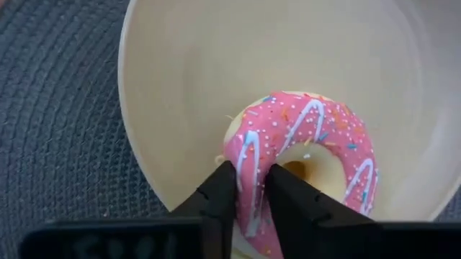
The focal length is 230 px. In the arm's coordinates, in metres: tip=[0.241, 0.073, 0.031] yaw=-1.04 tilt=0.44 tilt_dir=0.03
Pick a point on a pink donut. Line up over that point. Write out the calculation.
Pink donut: pixel (297, 117)
Where the gripper would land: (239, 166)
Error right in the image ≈ 0.015 m
Error up in the image ≈ 0.025 m
Image right, in the arm's axes = (cos(yaw), sin(yaw)) = (cos(-1.04), sin(-1.04)) = (0.506, -0.862)
Image up, in the arm's axes = (-sin(yaw), cos(yaw)) = (0.862, 0.506)
Move = error right × image right + error up × image up = 0.015 × (0.506, -0.862) + 0.025 × (0.862, 0.506) = (0.029, 0.000) m
Target = tip + move = (0.241, 0.073) + (0.029, 0.000) = (0.270, 0.073) m
Length of the move = √(0.029² + 0.000²) = 0.029 m
Lined up already (within 0.02 m)? 0.029 ≥ 0.02, so no
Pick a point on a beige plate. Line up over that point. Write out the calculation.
Beige plate: pixel (213, 52)
Where the gripper would land: (239, 166)
Error right in the image ≈ -0.017 m
Error up in the image ≈ 0.061 m
Image right, in the arm's axes = (cos(yaw), sin(yaw)) = (cos(-1.04), sin(-1.04)) = (0.506, -0.862)
Image up, in the arm's axes = (-sin(yaw), cos(yaw)) = (0.862, 0.506)
Move = error right × image right + error up × image up = -0.017 × (0.506, -0.862) + 0.061 × (0.862, 0.506) = (0.044, 0.046) m
Target = tip + move = (0.241, 0.073) + (0.044, 0.046) = (0.285, 0.119) m
Length of the move = √(0.044² + 0.046²) = 0.064 m
Lined up already (within 0.02 m)? 0.064 ≥ 0.02, so no
